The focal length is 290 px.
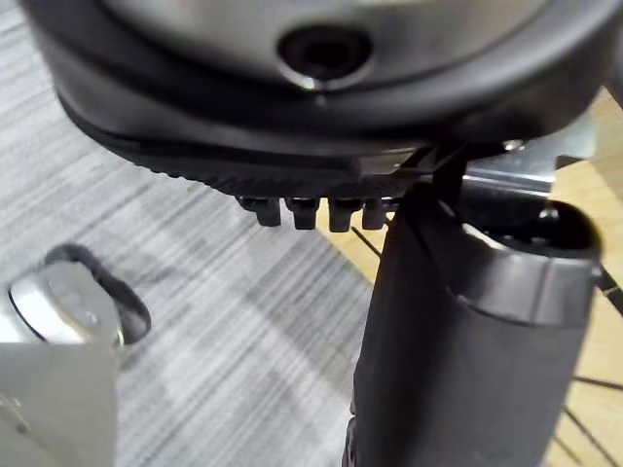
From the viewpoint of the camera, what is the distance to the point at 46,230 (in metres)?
0.474

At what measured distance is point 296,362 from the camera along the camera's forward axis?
1.918 feet

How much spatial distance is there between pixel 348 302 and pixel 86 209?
515 millimetres

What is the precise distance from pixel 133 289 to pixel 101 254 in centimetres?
7.9

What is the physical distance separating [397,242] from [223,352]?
1.832ft

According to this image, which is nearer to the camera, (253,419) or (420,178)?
(420,178)

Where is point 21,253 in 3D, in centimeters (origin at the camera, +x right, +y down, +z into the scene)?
(-48.5, 0.5, 45.8)

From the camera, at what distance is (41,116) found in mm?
487

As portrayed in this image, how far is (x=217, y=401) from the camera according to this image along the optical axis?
0.531m

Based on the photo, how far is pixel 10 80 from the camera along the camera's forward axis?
1.566ft

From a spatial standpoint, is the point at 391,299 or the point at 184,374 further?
the point at 184,374

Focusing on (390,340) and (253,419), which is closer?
(390,340)

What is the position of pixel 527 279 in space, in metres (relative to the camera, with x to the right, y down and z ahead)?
(0.031, 0.005, 0.044)

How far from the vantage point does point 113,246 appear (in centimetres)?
50.3

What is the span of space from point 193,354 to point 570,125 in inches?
23.28

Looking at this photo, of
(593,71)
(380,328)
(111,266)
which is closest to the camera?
(593,71)

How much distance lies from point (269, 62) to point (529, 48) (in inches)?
1.43

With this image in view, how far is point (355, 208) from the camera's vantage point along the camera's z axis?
0.367 feet

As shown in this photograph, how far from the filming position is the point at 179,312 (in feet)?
1.730

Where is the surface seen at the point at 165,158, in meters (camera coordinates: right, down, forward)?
(-0.033, -0.019, 0.060)

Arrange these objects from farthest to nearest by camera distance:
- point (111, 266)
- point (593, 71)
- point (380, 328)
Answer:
point (111, 266)
point (380, 328)
point (593, 71)

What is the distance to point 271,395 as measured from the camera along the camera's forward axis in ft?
1.843

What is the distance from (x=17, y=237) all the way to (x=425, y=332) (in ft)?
2.149
